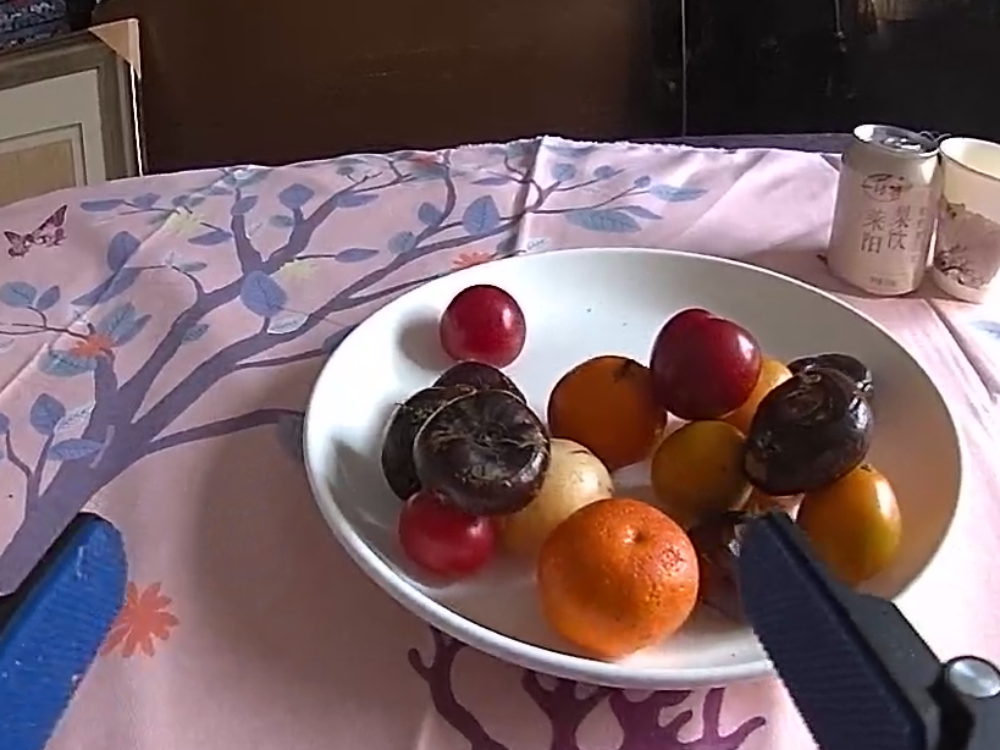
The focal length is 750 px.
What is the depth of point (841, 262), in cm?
39.7
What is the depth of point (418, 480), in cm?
25.1
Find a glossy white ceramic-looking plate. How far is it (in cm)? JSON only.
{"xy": [915, 414], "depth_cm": 25.7}
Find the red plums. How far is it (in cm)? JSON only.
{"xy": [702, 363], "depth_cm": 24.4}
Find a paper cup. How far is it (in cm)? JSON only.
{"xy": [982, 218], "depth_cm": 33.7}
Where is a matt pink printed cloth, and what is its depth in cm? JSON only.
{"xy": [221, 731], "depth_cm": 19.6}
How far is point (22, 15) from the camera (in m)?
1.124
